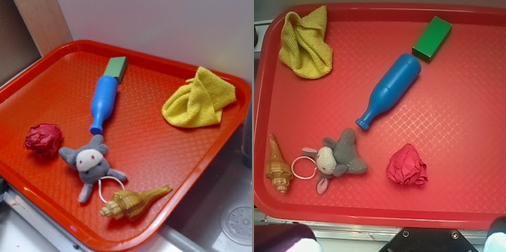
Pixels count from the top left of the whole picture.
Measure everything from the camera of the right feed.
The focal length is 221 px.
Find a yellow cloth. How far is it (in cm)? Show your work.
Location: (305, 43)
Endpoints: (300, 17), (309, 79)
Span in pixels = √((309 − 300)² + (79 − 17)²) = 63 px
Physical span ≈ 7.8 cm
Distance = focal length × physical span ÷ span in pixels = 221 × 7.8 ÷ 63 = 27.4 cm
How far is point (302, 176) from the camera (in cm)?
29.5
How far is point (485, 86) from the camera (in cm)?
29.8
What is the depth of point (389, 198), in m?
0.29
